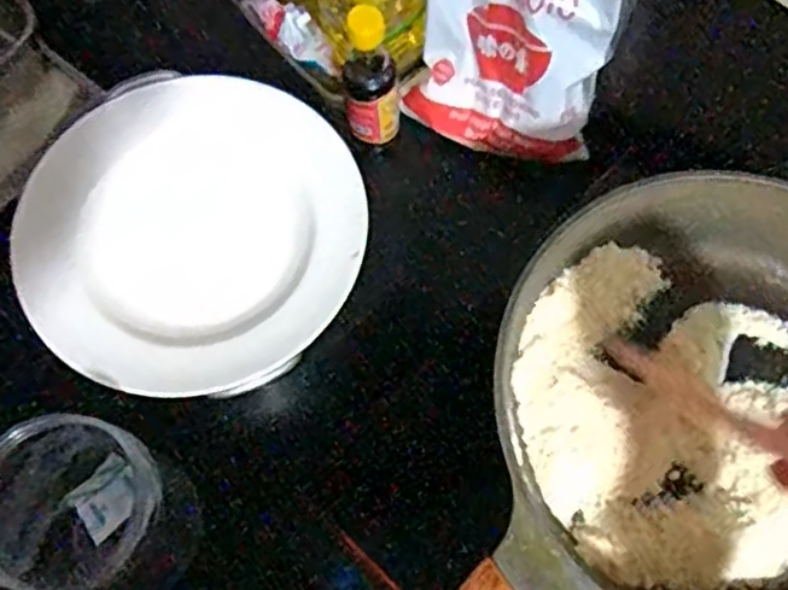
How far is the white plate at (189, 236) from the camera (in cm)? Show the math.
Edge pixels: (9, 234), (369, 232)
Physical span ≈ 22.8 cm
Span in pixels = sqrt((369 - 9)^2 + (234 - 232)^2) = 360 px
Focal length ≈ 800 px
Depth = focal length * physical span / span in pixels = 800 * 22.8 / 360 = 50.7 cm
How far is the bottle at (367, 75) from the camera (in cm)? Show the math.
Edge pixels: (361, 4), (377, 146)
Physical span ≈ 10.1 cm
Span in pixels = sqrt((377 - 361)^2 + (146 - 4)^2) = 143 px
Depth = focal length * physical span / span in pixels = 800 * 10.1 / 143 = 56.5 cm
